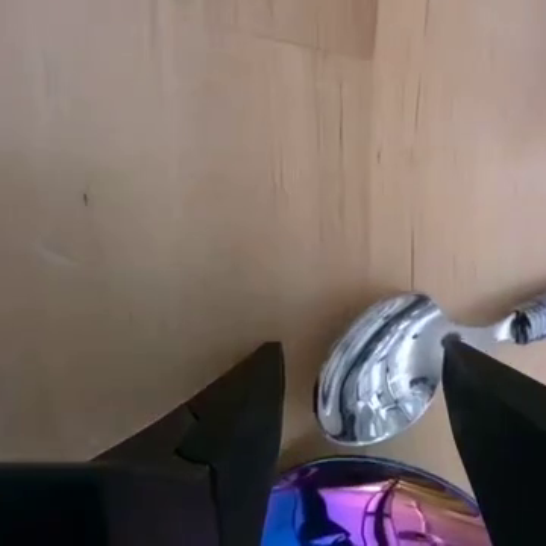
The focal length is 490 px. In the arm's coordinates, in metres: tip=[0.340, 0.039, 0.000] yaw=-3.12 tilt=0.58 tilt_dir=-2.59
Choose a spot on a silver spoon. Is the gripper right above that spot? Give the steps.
Silver spoon: pixel (376, 372)
Spot straight below the gripper: (360, 355)
Error right in the picture ≈ 0.004 m
Error up in the picture ≈ -0.004 m
Picture right, in the arm's axes = (cos(yaw), sin(yaw)) = (cos(-3.12), sin(-3.12)) = (-1.000, -0.022)
Picture up, in the arm's axes = (-sin(yaw), cos(yaw)) = (0.022, -1.000)
Move = error right × picture right + error up × picture up = 0.004 × (-1.000, -0.022) + (-0.004) × (0.022, -1.000) = (-0.004, 0.004) m
New position = tip + move = (0.340, 0.039) + (-0.004, 0.004) = (0.336, 0.043) m
Length of the move = √((-0.004)² + 0.004²) = 0.006 m
Lined up (within 0.02 m)? 0.006 < 0.02, so yes
